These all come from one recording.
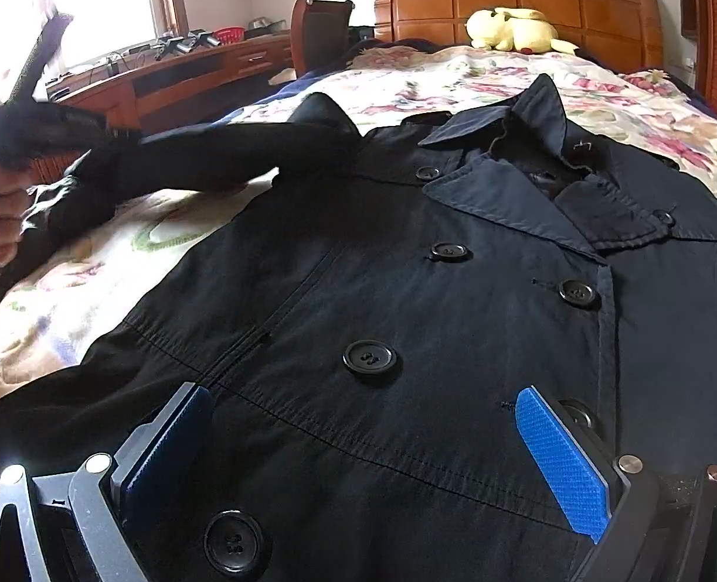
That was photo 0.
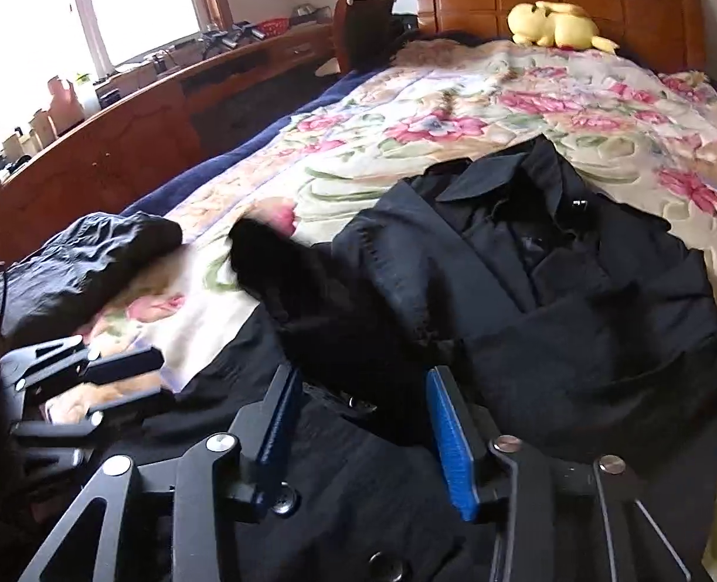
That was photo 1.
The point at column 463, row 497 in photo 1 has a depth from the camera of 7.3 centimeters.
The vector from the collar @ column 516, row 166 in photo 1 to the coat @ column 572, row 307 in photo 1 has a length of 22.5 centimeters.
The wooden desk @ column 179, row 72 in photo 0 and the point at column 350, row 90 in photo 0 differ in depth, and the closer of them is the point at column 350, row 90 in photo 0.
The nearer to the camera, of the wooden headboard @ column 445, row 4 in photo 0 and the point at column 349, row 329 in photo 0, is the point at column 349, row 329 in photo 0.
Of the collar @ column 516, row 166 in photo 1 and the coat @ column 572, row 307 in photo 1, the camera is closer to the coat.
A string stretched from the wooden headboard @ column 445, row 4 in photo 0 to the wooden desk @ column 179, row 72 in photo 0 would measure 124.7 centimeters.
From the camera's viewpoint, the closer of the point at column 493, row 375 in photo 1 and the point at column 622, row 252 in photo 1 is the point at column 493, row 375 in photo 1.
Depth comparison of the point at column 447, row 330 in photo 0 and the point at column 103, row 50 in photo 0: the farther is the point at column 103, row 50 in photo 0.
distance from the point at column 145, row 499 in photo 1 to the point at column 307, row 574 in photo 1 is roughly 17.6 centimeters
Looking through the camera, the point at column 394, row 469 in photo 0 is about 13.7 centimeters away.
